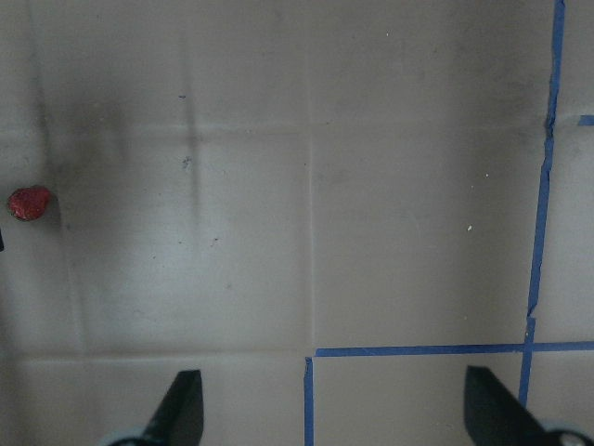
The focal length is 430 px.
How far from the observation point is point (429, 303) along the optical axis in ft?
1.485

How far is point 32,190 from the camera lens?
419mm

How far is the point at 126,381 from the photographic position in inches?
18.60

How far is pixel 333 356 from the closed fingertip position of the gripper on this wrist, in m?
0.319

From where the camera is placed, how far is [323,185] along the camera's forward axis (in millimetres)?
428

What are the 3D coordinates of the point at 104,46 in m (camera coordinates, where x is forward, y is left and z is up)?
(0.402, 0.182, 0.164)

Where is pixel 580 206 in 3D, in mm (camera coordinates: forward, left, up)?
(431, -282, 16)

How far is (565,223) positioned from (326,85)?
0.910 feet

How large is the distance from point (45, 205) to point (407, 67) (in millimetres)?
377

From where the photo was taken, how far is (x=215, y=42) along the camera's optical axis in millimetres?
401

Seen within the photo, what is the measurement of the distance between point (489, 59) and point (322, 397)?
0.383 metres

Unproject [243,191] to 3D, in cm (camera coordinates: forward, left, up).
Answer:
(42.9, 5.5, 3.1)

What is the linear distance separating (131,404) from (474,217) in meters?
0.420

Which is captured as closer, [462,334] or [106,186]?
[106,186]

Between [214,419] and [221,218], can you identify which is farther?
[214,419]

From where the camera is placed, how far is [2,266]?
0.445m

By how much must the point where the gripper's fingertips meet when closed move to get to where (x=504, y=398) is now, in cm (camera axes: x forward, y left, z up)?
(-3.8, -4.7, 0.8)

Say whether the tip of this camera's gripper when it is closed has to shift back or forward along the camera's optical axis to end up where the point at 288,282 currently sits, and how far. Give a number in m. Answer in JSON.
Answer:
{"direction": "forward", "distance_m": 0.288}

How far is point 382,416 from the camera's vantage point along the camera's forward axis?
481mm

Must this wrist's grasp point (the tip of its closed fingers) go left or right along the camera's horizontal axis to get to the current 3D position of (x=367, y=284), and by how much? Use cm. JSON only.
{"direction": "right", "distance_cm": 5.9}

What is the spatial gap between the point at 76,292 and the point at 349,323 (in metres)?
0.288

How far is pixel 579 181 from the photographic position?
0.426 metres

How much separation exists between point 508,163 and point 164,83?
13.39 inches

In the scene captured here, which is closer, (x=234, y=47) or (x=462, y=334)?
(x=234, y=47)

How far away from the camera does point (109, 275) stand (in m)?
0.447
